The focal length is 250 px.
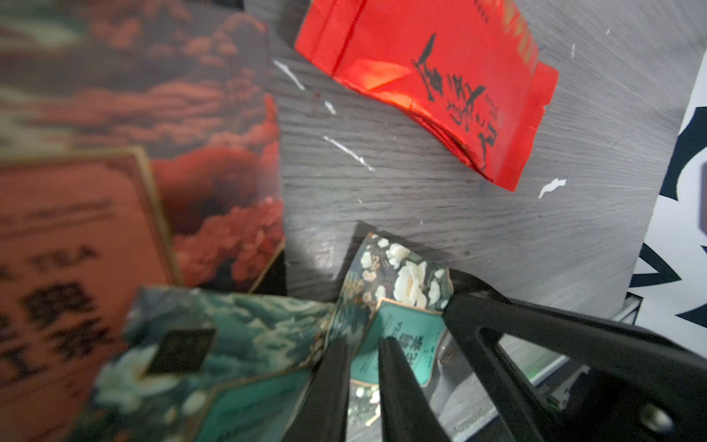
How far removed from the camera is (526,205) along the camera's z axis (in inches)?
5.80

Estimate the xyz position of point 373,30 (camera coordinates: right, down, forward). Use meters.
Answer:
(0.004, -0.045, 0.064)

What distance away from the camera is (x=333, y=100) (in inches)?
2.92

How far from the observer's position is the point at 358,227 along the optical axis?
90 mm

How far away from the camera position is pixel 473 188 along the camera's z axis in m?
0.118

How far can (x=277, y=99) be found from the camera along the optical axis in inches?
2.62

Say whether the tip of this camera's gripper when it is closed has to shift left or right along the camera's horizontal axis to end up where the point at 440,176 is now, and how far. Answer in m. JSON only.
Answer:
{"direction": "right", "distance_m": 0.035}

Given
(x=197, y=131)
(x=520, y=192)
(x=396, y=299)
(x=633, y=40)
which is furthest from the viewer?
(x=633, y=40)

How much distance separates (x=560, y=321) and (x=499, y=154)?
62 mm

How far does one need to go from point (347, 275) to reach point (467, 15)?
8.8 cm

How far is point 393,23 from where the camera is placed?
66mm

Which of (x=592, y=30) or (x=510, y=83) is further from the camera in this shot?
(x=592, y=30)

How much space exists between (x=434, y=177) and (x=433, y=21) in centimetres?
5.1

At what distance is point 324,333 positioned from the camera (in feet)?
0.298

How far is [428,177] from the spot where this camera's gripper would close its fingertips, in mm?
71

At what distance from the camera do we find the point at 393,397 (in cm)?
6.6

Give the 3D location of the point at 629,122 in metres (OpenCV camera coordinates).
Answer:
(0.222, -0.070, 0.201)

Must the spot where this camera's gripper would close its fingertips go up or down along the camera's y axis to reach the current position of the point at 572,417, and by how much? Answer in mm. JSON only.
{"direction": "down", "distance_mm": 24}

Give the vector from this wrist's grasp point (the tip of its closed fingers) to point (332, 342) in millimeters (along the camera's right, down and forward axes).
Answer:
(-9, -8, -7)

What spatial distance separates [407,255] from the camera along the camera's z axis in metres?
0.103

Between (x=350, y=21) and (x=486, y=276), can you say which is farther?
(x=486, y=276)

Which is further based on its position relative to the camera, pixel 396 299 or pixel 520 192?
pixel 520 192

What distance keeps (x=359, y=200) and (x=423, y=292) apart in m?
0.051

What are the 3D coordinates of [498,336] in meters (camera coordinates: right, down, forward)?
(0.061, 0.050, 0.107)

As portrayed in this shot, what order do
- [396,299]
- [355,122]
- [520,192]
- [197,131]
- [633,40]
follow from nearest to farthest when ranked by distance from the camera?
1. [197,131]
2. [355,122]
3. [396,299]
4. [520,192]
5. [633,40]

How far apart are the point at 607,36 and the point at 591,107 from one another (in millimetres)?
38

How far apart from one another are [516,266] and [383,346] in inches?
4.67
